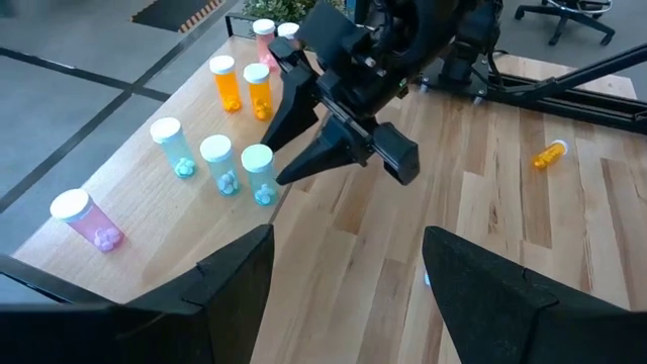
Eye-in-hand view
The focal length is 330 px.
what is distance of the orange medicine bottle @ (x=220, y=64) to the camera
[cm] A rough figure will do.
Answer: Roughly 35 cm
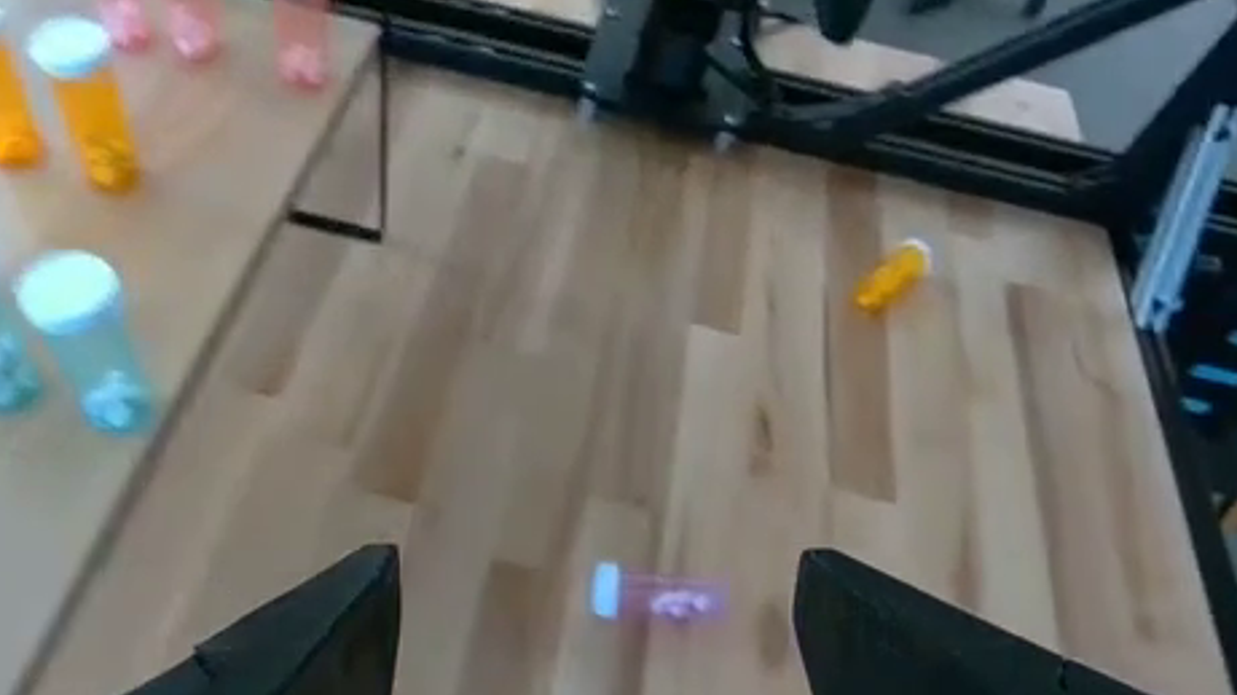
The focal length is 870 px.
what is distance of the orange medicine bottle @ (x=68, y=41) to the camera
[cm] A rough figure will do.
Answer: Roughly 31 cm
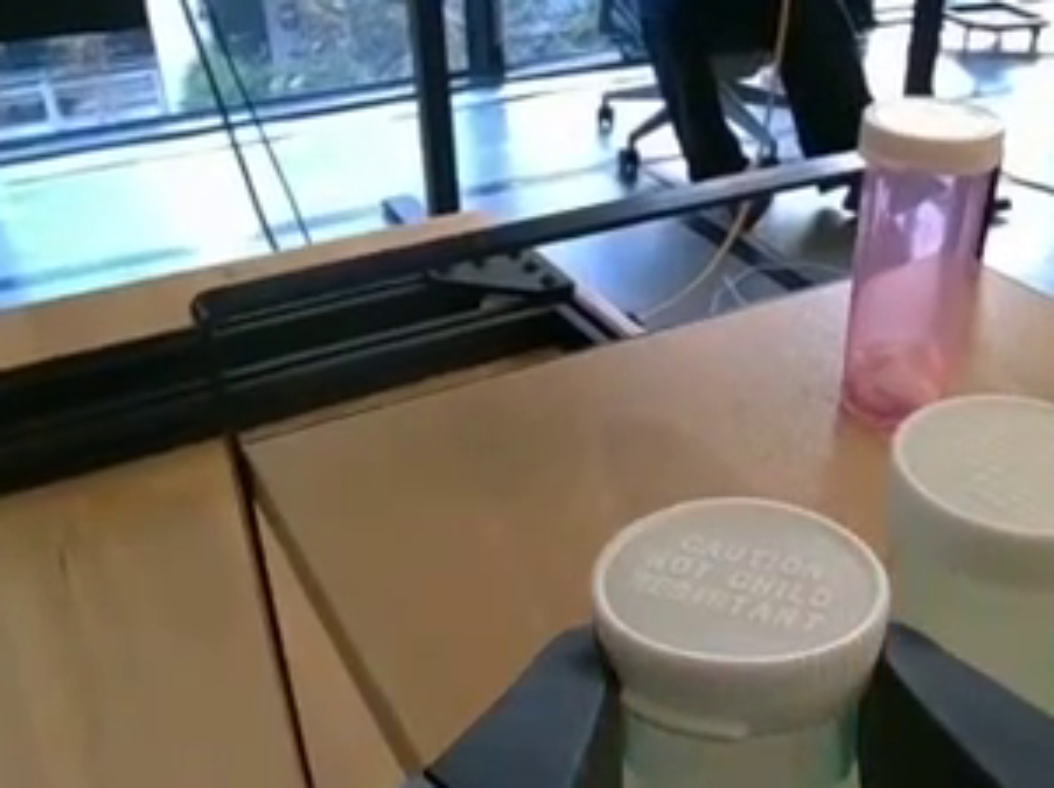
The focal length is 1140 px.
what is distance of the translucent pink bottle to the camera
[cm] A rough figure will do.
Answer: Roughly 20 cm
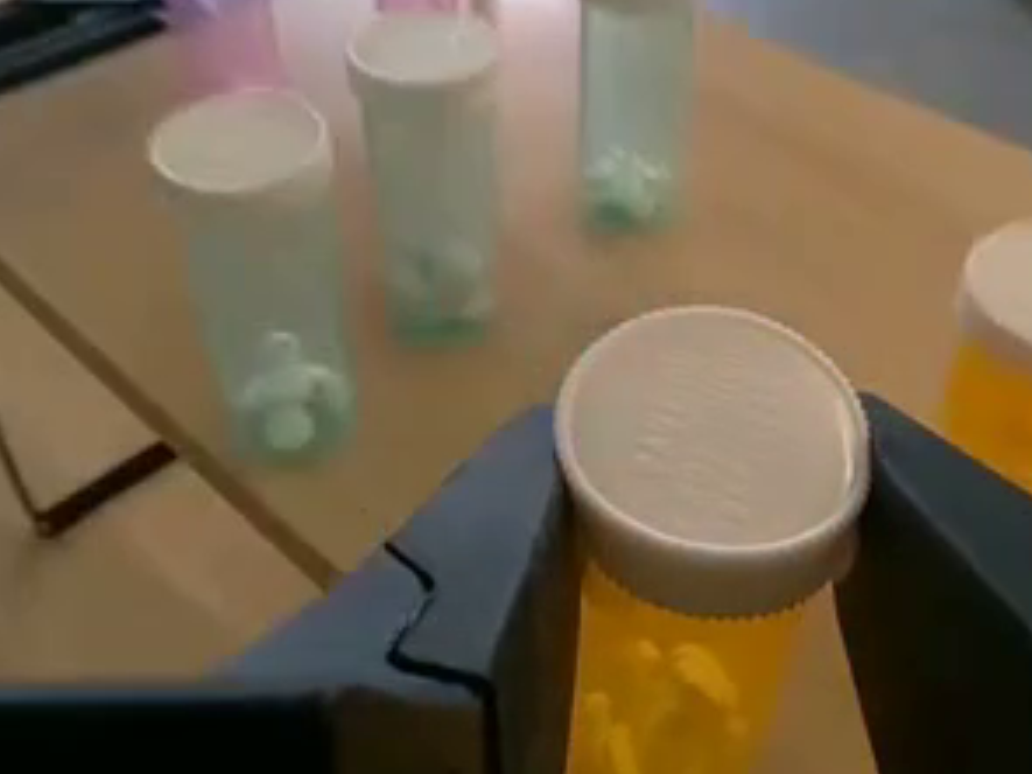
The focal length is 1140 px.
what is distance of the white cap @ (x=708, y=408) to the camera
[cm] A rough figure will do.
Answer: Roughly 10 cm
